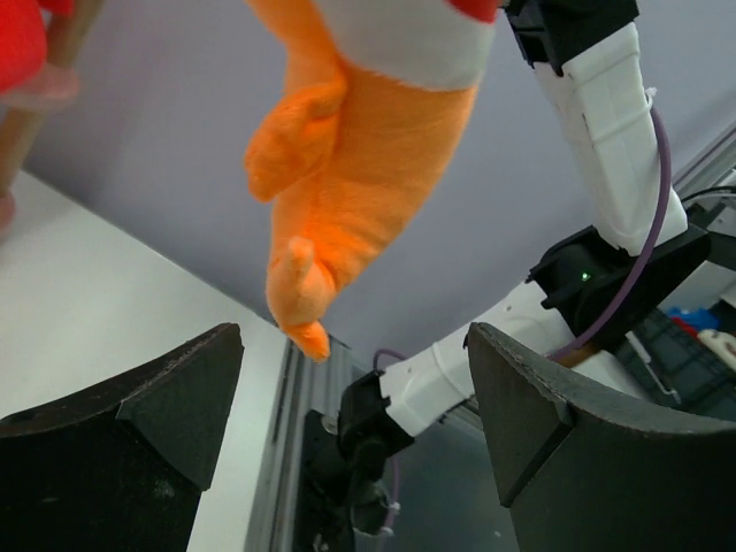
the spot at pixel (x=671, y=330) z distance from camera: 96.6 in.
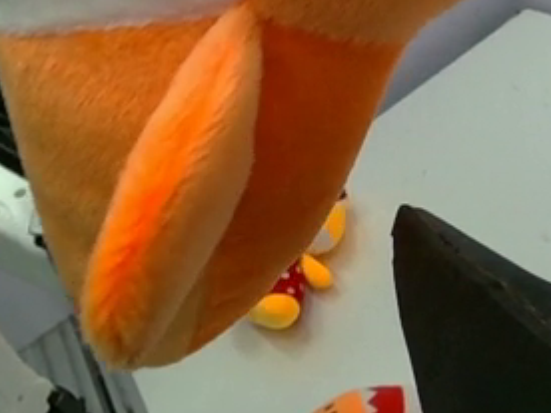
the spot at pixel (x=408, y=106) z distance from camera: 40.9 in.
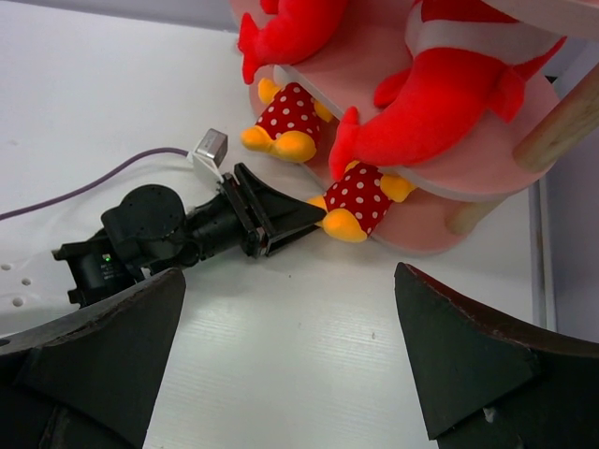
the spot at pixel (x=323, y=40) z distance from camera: 13.1 in.
